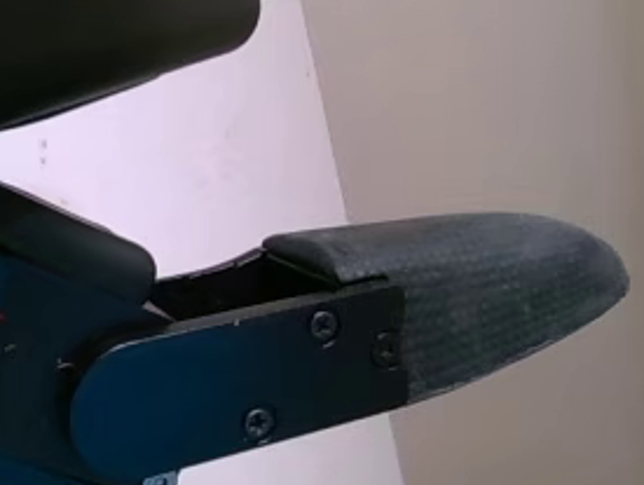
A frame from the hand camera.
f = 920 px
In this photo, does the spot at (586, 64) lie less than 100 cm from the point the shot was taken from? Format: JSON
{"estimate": true}
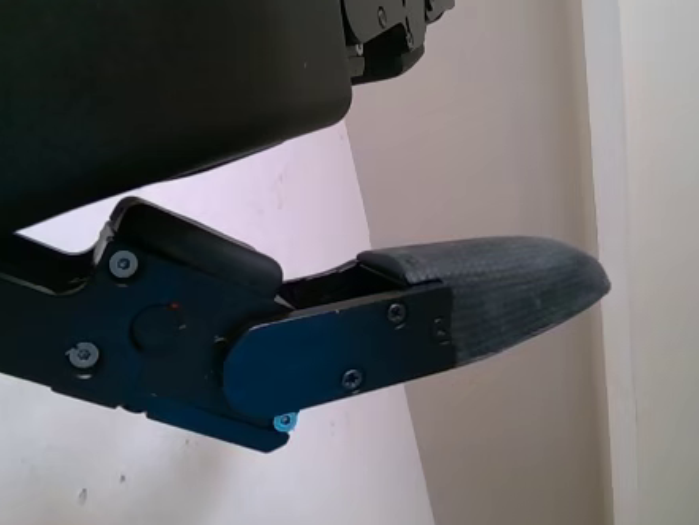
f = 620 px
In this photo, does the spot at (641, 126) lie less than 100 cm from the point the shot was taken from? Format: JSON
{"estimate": true}
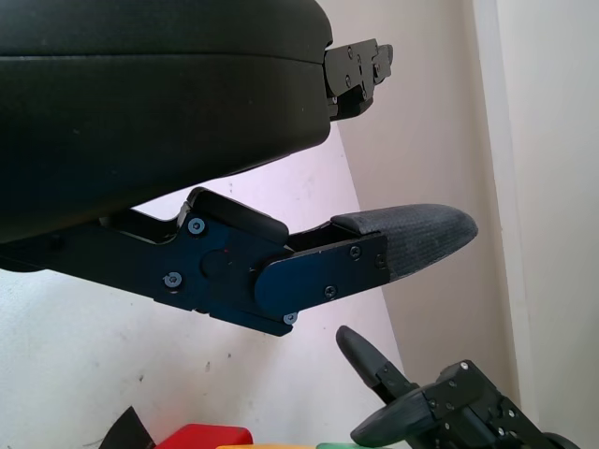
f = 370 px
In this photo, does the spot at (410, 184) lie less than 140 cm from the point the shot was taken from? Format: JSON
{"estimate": true}
